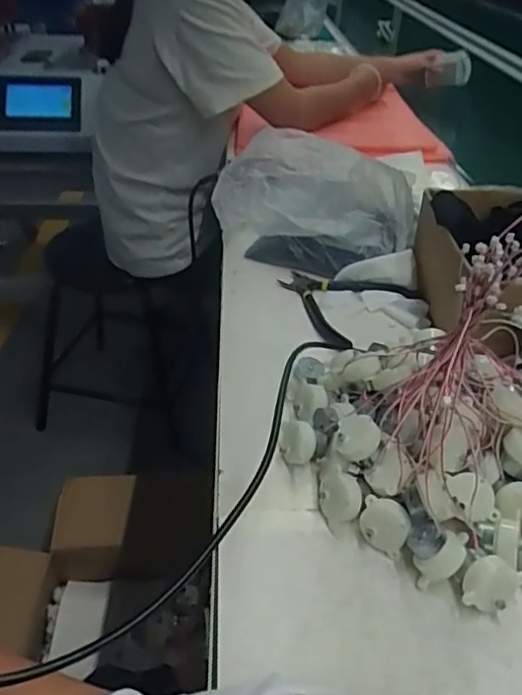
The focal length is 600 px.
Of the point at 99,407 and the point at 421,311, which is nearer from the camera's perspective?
the point at 421,311

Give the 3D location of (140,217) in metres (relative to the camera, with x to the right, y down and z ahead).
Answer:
(-0.221, -0.240, 1.102)

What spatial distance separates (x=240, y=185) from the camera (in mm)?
655

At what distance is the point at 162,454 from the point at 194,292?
1.260ft

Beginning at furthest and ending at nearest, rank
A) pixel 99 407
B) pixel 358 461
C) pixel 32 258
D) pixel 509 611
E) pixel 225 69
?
pixel 32 258, pixel 99 407, pixel 225 69, pixel 358 461, pixel 509 611

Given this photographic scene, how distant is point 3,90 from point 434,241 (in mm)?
1216

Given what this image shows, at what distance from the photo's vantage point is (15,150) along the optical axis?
143.4 centimetres

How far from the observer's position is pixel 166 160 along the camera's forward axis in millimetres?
1035

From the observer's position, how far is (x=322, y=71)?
1134 millimetres

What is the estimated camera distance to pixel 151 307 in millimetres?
1289

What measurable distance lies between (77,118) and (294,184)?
0.912 meters

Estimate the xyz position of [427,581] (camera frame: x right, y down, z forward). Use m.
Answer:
(0.104, 0.146, 0.372)

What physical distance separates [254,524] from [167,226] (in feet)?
2.550

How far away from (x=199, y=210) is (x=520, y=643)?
0.911 meters

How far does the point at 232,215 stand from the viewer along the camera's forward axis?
2.153ft

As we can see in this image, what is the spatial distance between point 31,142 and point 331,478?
1.283m

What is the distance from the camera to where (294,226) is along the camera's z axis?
0.649 m

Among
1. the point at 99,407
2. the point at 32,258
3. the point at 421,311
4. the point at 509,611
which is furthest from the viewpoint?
the point at 32,258

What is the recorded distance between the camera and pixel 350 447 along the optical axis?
16.21 inches

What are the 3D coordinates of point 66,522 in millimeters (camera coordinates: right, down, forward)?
(-336, 304, 1048)

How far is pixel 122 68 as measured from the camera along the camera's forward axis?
97.1cm

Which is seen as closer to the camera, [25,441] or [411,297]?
[411,297]

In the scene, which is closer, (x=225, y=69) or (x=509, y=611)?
(x=509, y=611)
